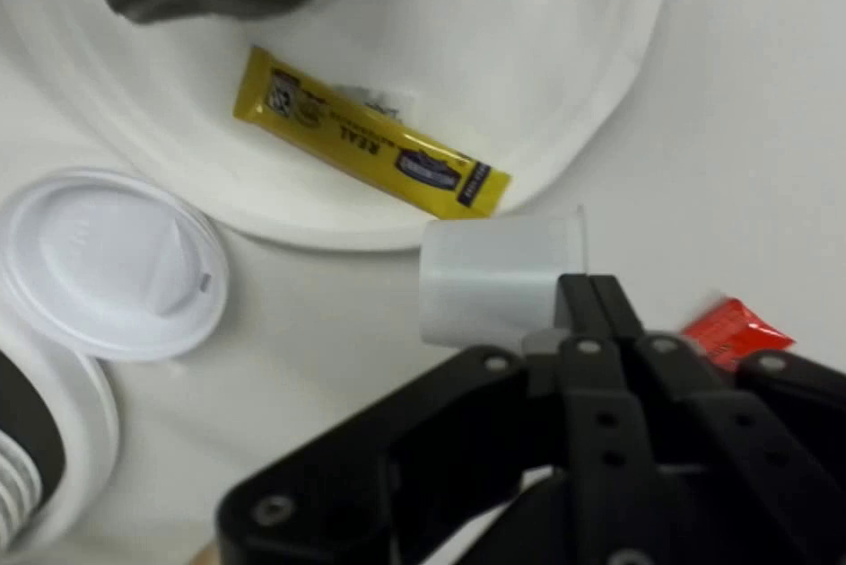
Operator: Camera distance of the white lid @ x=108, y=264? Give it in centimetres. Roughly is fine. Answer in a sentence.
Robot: In camera coordinates, the white lid @ x=108, y=264 has a depth of 28 centimetres.
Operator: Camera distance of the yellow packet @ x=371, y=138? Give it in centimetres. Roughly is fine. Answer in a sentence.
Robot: In camera coordinates, the yellow packet @ x=371, y=138 has a depth of 25 centimetres.
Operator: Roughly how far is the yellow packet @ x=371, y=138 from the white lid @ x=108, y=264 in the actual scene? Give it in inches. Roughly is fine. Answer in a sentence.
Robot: Going straight from the yellow packet @ x=371, y=138 to the white lid @ x=108, y=264 covers 5 inches.
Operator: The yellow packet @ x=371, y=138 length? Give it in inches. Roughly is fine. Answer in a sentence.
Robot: The estimated length of the yellow packet @ x=371, y=138 is 4 inches.
